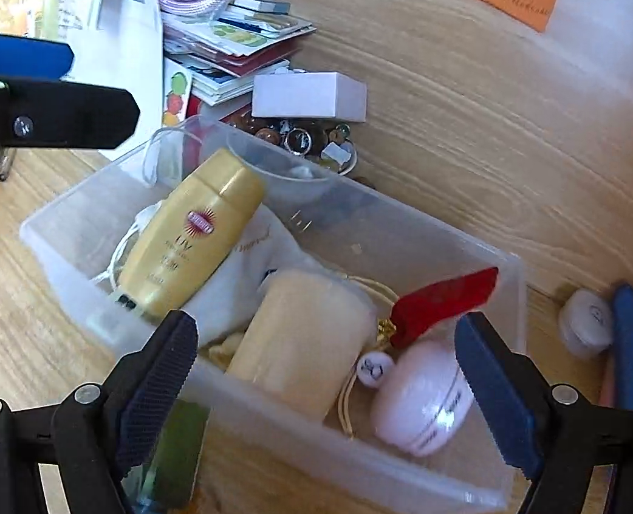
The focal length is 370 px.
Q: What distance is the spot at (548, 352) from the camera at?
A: ~11 inches
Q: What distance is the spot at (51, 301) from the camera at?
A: ~8 inches
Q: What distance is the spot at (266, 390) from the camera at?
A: ~6 inches
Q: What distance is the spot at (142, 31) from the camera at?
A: ~8 inches
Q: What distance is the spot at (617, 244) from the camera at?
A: ~10 inches
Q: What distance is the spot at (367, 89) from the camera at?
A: ~12 inches
